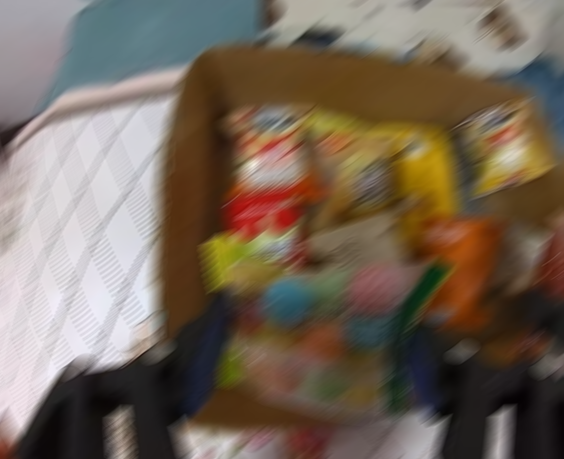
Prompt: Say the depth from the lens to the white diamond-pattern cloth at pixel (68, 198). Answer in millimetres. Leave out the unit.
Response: 282

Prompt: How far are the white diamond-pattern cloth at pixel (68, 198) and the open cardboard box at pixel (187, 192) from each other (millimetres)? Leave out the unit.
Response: 196

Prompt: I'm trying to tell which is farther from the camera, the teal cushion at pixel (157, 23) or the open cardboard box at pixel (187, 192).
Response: teal cushion

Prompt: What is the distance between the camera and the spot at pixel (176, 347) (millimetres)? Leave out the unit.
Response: 87

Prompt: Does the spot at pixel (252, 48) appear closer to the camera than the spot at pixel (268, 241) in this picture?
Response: Yes

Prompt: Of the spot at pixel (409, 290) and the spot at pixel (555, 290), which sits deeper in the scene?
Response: spot at pixel (555, 290)

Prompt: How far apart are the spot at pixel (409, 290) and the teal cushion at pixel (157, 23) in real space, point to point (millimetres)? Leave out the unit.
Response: 996

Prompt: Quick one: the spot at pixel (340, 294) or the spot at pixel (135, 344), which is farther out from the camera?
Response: spot at pixel (135, 344)

